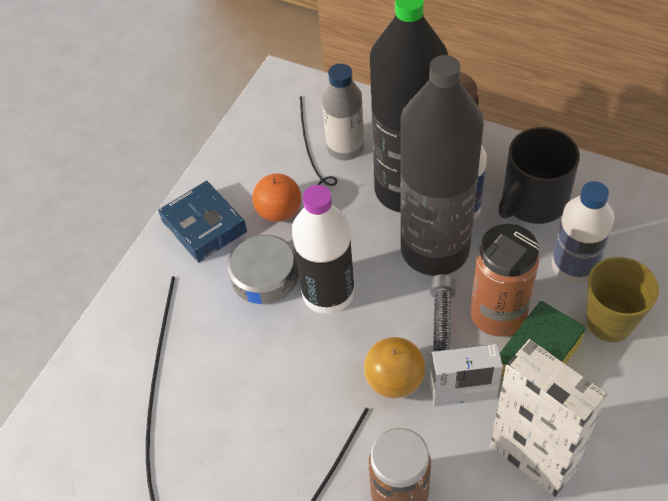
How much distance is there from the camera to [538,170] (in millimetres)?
1214

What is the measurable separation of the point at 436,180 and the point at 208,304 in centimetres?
33.3

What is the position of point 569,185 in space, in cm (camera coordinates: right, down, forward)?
(29.0, -8.0, 112.7)

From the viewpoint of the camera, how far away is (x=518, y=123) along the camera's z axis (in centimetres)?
152.0

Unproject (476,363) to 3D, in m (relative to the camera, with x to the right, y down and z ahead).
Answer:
(0.152, 0.120, 0.976)

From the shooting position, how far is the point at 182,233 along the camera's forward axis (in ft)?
3.818

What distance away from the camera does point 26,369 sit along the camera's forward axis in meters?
2.070

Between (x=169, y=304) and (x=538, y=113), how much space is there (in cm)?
69.8

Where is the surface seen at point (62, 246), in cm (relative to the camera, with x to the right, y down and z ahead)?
(-65.6, -1.1, 226.0)

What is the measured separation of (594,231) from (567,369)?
0.245m

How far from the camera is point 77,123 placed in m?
2.491

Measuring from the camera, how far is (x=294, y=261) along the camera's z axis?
1120 mm

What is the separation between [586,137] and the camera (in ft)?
4.839

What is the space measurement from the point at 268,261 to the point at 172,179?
1299 mm

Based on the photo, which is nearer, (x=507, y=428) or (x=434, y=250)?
(x=507, y=428)

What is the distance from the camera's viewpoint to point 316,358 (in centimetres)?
108.0

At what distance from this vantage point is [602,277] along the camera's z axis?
105.8 centimetres

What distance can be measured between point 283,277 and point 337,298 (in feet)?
0.230

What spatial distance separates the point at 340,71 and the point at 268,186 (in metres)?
0.170
